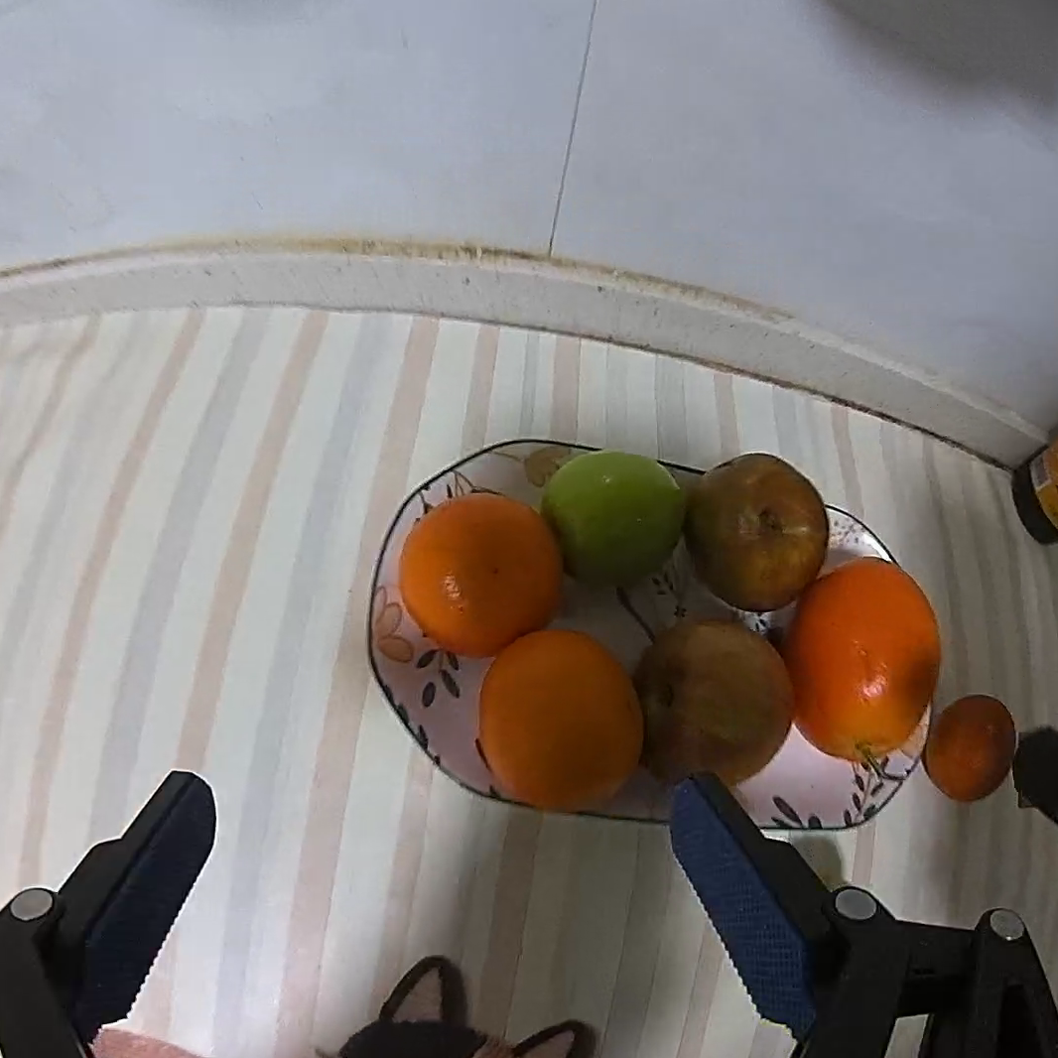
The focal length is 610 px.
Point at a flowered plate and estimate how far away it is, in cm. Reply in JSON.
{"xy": [432, 690], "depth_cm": 23.9}
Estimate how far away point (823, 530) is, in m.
0.21
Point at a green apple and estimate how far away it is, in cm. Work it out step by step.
Location: (613, 510)
Edge pixels: (591, 453), (644, 576)
Size in the image = sqrt((644 - 591)**2 + (576 - 453)**2) = 134 px
Real size ~ 5.2 cm
Depth = focal length * real size / size in the image = 610 * 5.2 / 134 = 23.7 cm
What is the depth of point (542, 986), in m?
0.22
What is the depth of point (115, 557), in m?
0.27
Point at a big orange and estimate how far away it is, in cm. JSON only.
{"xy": [861, 649], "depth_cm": 18.8}
